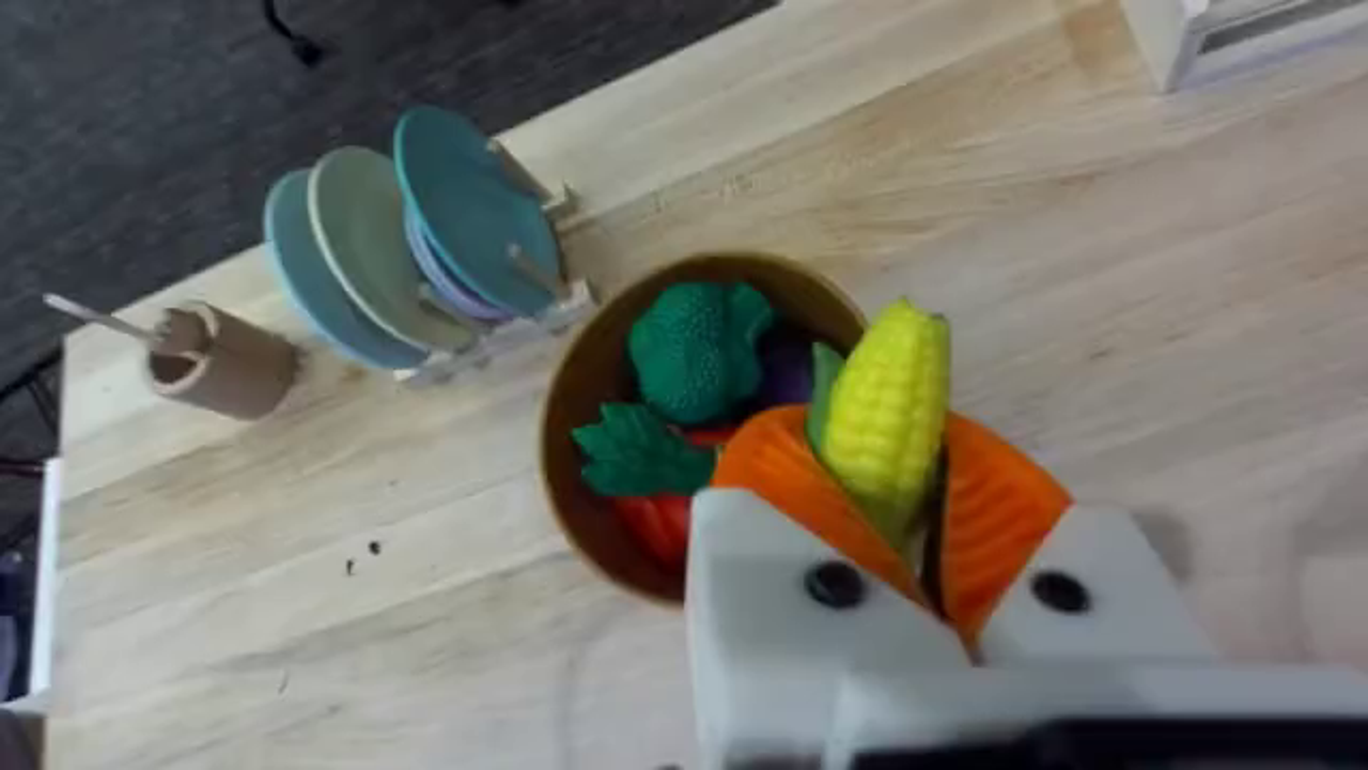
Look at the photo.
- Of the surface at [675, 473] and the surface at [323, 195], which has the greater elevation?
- the surface at [323, 195]
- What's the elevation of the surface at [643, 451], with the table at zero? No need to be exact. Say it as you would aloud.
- ten centimetres
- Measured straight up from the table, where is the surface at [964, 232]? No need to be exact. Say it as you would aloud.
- zero centimetres
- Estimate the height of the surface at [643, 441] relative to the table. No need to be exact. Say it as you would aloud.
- ten centimetres
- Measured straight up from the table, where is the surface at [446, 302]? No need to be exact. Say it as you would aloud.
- six centimetres
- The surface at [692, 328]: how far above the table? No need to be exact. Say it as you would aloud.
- eleven centimetres
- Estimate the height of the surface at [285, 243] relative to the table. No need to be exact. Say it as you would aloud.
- twelve centimetres
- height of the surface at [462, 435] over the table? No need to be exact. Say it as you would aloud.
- zero centimetres
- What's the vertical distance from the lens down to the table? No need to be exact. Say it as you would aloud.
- thirty-seven centimetres
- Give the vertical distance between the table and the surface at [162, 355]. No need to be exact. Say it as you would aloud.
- six centimetres
